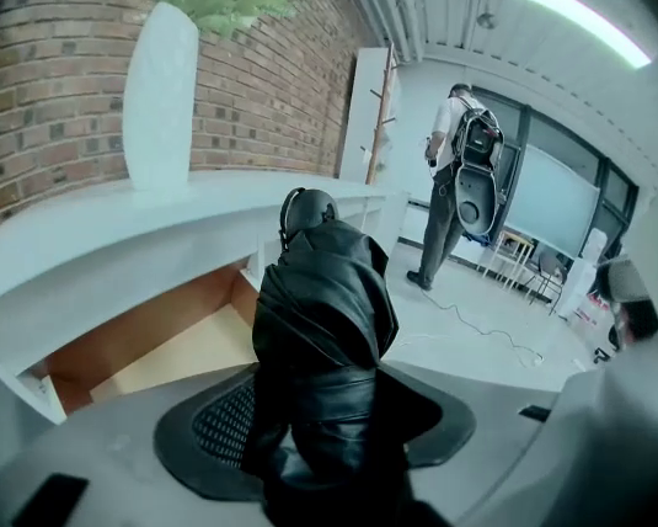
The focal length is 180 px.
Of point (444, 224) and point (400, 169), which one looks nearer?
point (444, 224)

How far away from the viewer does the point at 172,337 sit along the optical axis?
21.1cm

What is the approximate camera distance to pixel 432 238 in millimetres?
1374

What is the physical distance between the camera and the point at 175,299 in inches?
7.43

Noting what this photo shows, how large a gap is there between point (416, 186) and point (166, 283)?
110.07 inches

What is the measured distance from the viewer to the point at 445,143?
107.1 centimetres

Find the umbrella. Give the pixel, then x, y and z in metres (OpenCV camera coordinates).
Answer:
(327,315), at (0.000, 0.024, 0.081)

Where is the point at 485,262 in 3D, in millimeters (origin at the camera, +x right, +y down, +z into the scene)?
(2173, -29, 2197)

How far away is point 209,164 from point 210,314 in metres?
0.616

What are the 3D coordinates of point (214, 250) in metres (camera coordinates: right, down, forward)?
(-0.121, -0.015, 0.176)

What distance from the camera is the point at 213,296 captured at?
0.252 metres

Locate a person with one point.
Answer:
(443, 202)

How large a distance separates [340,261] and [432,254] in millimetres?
1566

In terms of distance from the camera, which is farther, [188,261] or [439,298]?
[439,298]

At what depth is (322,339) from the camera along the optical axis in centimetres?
7.9

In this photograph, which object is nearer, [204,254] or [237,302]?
[204,254]

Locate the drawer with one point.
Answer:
(161, 352)

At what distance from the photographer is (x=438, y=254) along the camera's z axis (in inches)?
55.38

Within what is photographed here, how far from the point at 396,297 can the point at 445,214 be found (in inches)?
28.47

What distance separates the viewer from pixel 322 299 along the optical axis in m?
0.083
